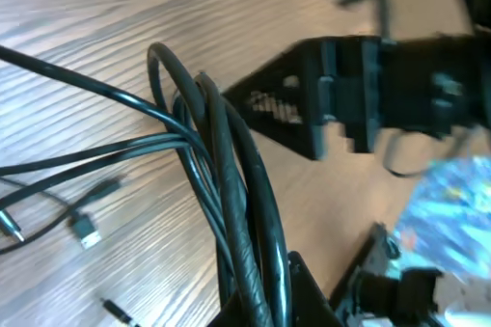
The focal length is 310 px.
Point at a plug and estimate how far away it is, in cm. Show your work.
Pixel: (83, 227)
Endpoints: (76, 215), (93, 244)
Span in the image = sqrt((93 - 76)^2 + (244 - 215)^2) = 34 px
Actual span ≈ 3.0 cm
Depth = focal length * actual span / span in the image = 310 * 3.0 / 34 = 27.4 cm
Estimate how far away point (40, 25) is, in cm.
26.6
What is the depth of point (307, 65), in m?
0.166
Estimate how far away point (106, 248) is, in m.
0.285
